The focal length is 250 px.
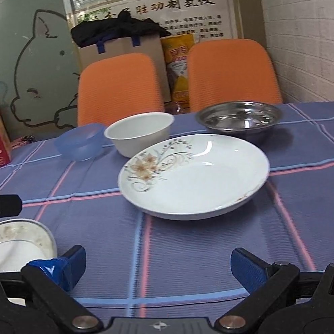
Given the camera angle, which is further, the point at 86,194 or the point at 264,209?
the point at 86,194

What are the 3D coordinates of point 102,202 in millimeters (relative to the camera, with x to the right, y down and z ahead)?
(-83, 45, 314)

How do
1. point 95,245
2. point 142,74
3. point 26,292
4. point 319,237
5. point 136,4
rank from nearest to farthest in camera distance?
point 26,292 < point 319,237 < point 95,245 < point 142,74 < point 136,4

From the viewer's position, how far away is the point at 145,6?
1189 mm

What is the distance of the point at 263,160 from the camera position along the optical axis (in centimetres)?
28.3

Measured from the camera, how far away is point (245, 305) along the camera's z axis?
0.199 feet

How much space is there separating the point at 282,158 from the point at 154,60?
1002mm

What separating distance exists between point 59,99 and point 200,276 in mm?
1604

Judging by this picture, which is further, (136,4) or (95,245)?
(136,4)

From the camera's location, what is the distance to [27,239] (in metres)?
0.236

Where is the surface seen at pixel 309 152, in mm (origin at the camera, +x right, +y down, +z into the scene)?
(215, -25, 335)

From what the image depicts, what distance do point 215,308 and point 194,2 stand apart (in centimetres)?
142.8

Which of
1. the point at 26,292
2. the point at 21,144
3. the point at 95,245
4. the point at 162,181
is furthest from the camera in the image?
the point at 21,144

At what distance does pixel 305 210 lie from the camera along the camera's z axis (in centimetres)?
23.5

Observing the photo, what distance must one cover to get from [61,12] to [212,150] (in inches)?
56.59

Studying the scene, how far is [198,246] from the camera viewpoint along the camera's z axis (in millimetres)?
224

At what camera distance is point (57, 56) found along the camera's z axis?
4.477 feet

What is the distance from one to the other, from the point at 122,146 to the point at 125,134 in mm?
68

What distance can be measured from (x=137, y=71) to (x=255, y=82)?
1.517 ft

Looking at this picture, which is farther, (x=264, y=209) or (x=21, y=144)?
(x=21, y=144)

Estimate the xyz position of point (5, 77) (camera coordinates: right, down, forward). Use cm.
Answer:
(-111.5, -65.4, 141.4)

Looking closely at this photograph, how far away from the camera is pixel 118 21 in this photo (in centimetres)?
112.1

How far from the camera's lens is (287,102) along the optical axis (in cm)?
114.8
